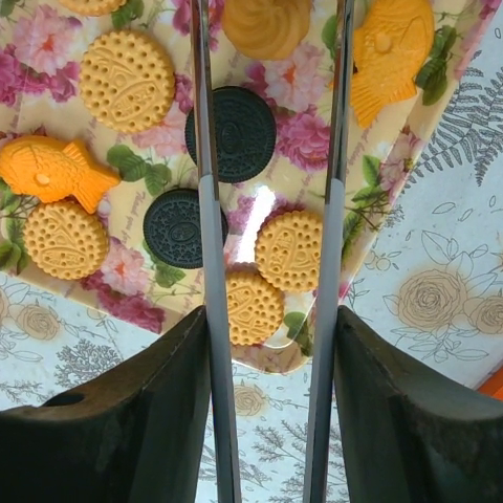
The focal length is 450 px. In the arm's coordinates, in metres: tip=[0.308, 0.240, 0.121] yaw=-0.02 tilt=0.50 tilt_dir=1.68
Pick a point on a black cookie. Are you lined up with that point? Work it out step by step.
Black cookie: pixel (243, 115)
Where the gripper would land: (287, 220)
Error right in the image: about -0.021 m
Error up in the image: about 0.055 m
Image right, in the arm's axes = (cos(yaw), sin(yaw)) = (cos(-0.02), sin(-0.02)) = (1.000, -0.020)
Image up, in the arm's axes = (-sin(yaw), cos(yaw)) = (0.020, 1.000)
Move = error right * image right + error up * image up = -0.021 * (1.000, -0.020) + 0.055 * (0.020, 1.000) = (-0.020, 0.055) m
Goal = tip + move = (0.308, 0.240) + (-0.020, 0.055) = (0.288, 0.295) m
Distance to move = sqrt((-0.020)^2 + 0.055^2) = 0.059 m
Lined up (within 0.02 m)? 0.059 >= 0.02, so no
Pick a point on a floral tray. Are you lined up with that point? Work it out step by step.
Floral tray: pixel (148, 292)
Where the gripper would land: (287, 220)
Error right in the image: about -0.086 m
Error up in the image: about -0.052 m
Image right, in the arm's axes = (cos(yaw), sin(yaw)) = (cos(-0.02), sin(-0.02)) = (1.000, -0.020)
Image up, in the arm's axes = (-sin(yaw), cos(yaw)) = (0.020, 1.000)
Move = error right * image right + error up * image up = -0.086 * (1.000, -0.020) + (-0.052) * (0.020, 1.000) = (-0.087, -0.050) m
Goal = tip + move = (0.308, 0.240) + (-0.087, -0.050) = (0.221, 0.190) m
Distance to move = sqrt((-0.087)^2 + (-0.050)^2) = 0.100 m
Lined up (within 0.02 m)? 0.100 >= 0.02, so no
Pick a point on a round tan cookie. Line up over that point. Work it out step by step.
Round tan cookie: pixel (127, 81)
Where the gripper would land: (287, 220)
Error right in the image: about -0.078 m
Error up in the image: about 0.071 m
Image right, in the arm's axes = (cos(yaw), sin(yaw)) = (cos(-0.02), sin(-0.02)) = (1.000, -0.020)
Image up, in the arm's axes = (-sin(yaw), cos(yaw)) = (0.020, 1.000)
Move = error right * image right + error up * image up = -0.078 * (1.000, -0.020) + 0.071 * (0.020, 1.000) = (-0.077, 0.073) m
Goal = tip + move = (0.308, 0.240) + (-0.077, 0.073) = (0.231, 0.313) m
Distance to move = sqrt((-0.077)^2 + 0.073^2) = 0.106 m
Already lined up (within 0.02 m)? 0.106 >= 0.02, so no
